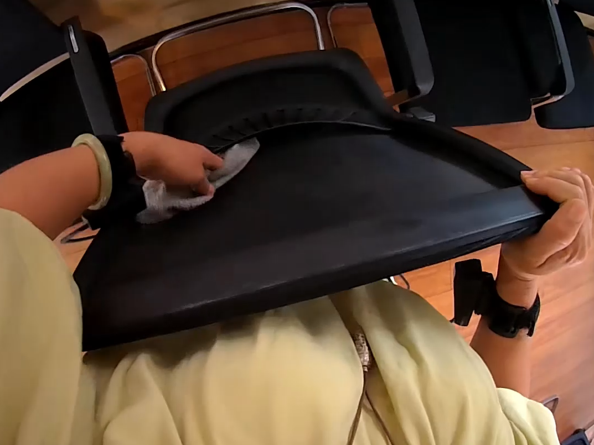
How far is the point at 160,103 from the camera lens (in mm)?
597

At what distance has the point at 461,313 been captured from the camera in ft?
1.039

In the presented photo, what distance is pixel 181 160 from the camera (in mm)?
338

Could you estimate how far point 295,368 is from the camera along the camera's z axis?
0.152 meters

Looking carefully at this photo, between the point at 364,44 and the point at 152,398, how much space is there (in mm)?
1324

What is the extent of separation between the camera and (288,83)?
600 mm

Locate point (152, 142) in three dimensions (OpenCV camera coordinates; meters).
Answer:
(-0.141, -0.084, 0.311)

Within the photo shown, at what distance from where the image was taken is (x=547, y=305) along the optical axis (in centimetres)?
164.4

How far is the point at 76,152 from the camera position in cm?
22.8

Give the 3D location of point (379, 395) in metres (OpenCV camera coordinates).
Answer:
(0.050, 0.099, 0.176)

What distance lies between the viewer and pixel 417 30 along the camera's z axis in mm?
599

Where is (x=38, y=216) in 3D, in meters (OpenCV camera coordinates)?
(-0.201, -0.012, 0.212)

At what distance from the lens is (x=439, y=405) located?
15.8 cm
